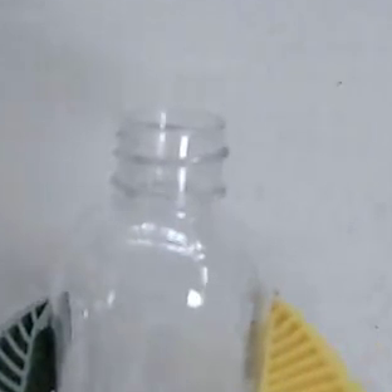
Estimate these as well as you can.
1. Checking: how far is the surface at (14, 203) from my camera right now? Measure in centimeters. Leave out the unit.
21.7
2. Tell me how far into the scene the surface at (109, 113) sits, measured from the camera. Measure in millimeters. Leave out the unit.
214
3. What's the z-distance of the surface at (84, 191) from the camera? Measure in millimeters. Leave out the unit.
217
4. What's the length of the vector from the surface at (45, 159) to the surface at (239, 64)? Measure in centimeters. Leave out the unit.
8.1
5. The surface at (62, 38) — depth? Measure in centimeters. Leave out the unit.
21.1
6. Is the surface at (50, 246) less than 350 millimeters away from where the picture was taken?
Yes.
